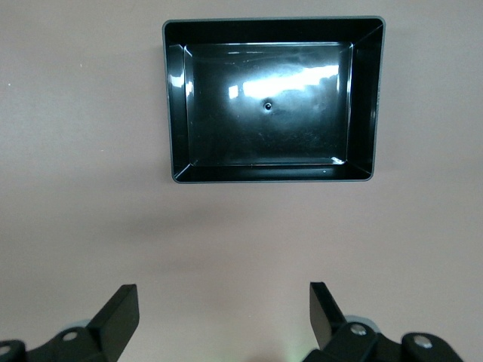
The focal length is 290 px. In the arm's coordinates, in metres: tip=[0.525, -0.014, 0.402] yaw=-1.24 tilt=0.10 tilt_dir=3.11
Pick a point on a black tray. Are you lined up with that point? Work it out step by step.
Black tray: at (272, 97)
Spot straight below the gripper: (242, 174)
Error right in the image ≈ 0.056 m
Error up in the image ≈ 0.133 m
Image right, in the arm's axes = (cos(yaw), sin(yaw)) = (cos(-1.24), sin(-1.24)) = (0.325, -0.946)
Image up, in the arm's axes = (-sin(yaw), cos(yaw)) = (0.946, 0.325)
Move = error right · image right + error up · image up = 0.056 · (0.325, -0.946) + 0.133 · (0.946, 0.325) = (0.144, -0.010) m
New position = tip + move = (0.525, -0.014) + (0.144, -0.010) = (0.669, -0.024) m
Distance to move = √(0.144² + (-0.010)²) = 0.144 m
Lined up (within 0.02 m)? 0.144 ≥ 0.02, so no
